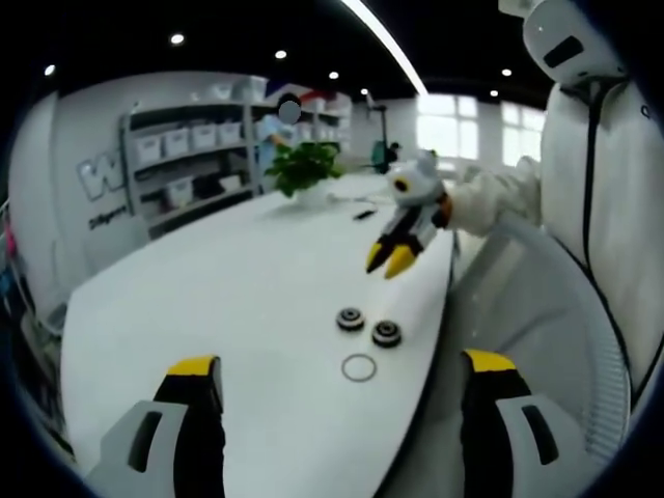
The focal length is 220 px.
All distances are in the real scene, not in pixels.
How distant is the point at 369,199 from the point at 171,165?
2372 millimetres

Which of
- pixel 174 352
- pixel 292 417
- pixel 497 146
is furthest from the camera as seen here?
pixel 497 146

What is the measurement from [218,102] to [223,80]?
98.1 cm

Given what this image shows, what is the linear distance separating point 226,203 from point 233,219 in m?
2.006

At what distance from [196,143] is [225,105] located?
1.898ft

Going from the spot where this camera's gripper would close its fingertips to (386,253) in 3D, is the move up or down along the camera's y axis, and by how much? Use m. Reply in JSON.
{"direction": "up", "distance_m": 0.059}

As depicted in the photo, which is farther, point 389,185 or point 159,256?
point 159,256

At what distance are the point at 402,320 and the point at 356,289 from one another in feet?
0.369

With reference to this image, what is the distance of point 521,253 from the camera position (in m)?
0.207

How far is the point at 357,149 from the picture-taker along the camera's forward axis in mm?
4953

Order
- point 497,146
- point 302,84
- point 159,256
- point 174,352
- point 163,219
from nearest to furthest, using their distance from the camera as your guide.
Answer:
point 174,352, point 159,256, point 163,219, point 302,84, point 497,146

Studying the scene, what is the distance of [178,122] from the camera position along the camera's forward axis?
1.751 metres

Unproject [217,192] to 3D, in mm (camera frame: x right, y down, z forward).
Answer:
(-1411, -722, 2249)

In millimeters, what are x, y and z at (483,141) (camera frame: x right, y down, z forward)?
(3260, -2503, 3654)

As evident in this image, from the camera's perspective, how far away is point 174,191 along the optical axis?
1.741 meters

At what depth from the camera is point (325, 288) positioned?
0.422m

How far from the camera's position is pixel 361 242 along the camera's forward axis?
60.5cm

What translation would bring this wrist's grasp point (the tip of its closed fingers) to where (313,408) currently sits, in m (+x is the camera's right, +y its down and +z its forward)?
(-0.031, 0.117, 0.091)

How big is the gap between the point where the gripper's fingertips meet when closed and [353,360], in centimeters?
17.5

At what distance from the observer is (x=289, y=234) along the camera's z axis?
0.694 m

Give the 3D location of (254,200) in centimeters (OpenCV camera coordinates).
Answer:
(-51.7, -33.2, 128.3)

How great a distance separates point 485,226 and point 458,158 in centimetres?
501.8

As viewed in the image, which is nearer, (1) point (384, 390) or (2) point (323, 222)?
(1) point (384, 390)

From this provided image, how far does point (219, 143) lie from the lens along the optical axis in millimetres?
1908

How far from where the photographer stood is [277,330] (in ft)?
1.067

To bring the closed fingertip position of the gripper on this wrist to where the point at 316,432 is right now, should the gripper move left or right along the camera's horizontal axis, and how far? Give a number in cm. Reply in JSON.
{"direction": "left", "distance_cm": 2.6}

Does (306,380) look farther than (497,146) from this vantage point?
No
